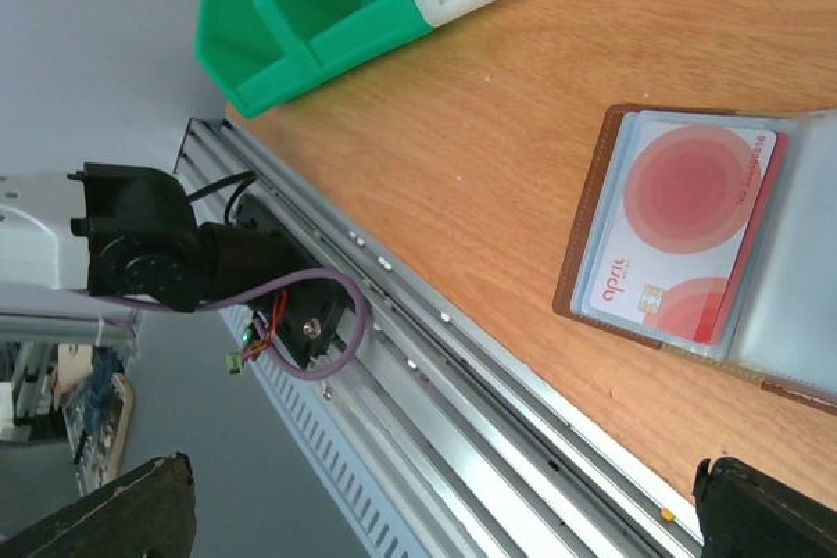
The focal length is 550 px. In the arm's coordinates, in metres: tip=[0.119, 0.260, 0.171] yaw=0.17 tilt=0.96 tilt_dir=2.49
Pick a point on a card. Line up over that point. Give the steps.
Card: pixel (691, 186)
Going straight down, the gripper lands at: (737, 438)
Offset right in the image ≈ -0.004 m
Offset up in the image ≈ 0.100 m
Image right, in the arm's axes = (cos(yaw), sin(yaw)) = (cos(0.17), sin(0.17)) = (0.986, 0.169)
Image up, in the arm's axes = (-sin(yaw), cos(yaw)) = (-0.169, 0.986)
Move = offset right × image right + offset up × image up = -0.004 × (0.986, 0.169) + 0.100 × (-0.169, 0.986) = (-0.021, 0.098) m
Goal = tip + move = (0.119, 0.260) + (-0.021, 0.098) = (0.098, 0.358) m
Length of the move = √((-0.021)² + 0.098²) = 0.100 m
Lined up to begin with (within 0.02 m)? 0.100 ≥ 0.02, so no
